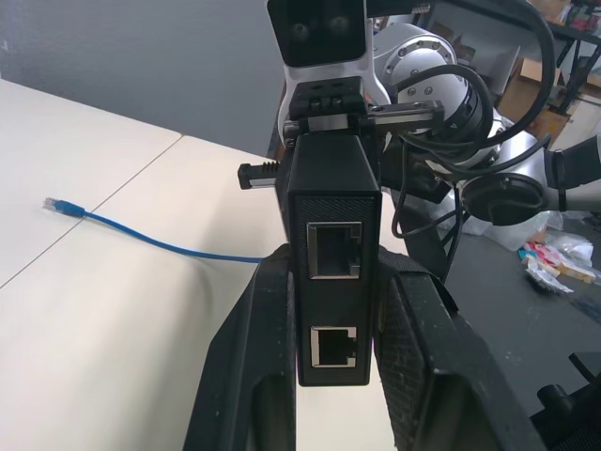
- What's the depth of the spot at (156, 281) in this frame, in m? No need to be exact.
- 0.33 meters
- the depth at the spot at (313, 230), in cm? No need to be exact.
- 8 centimeters
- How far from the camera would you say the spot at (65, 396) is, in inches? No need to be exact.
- 9 inches
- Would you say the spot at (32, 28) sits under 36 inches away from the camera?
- Yes
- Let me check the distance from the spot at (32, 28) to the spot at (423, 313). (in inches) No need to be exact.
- 33 inches
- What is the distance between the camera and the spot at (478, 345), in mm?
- 61 millimeters
